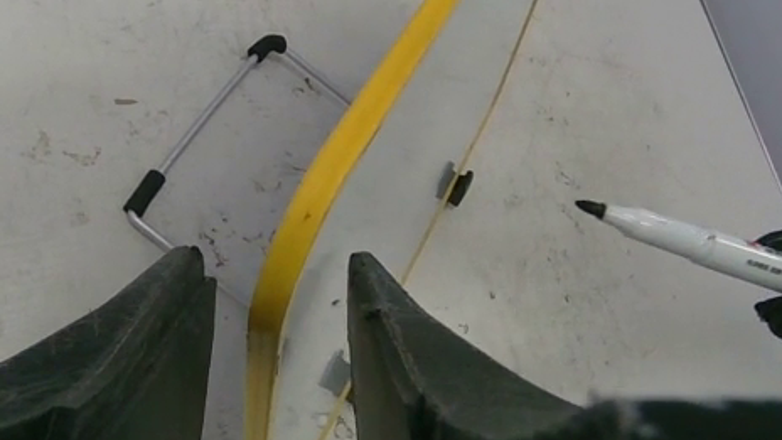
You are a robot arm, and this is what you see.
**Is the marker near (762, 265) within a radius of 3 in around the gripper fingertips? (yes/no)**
no

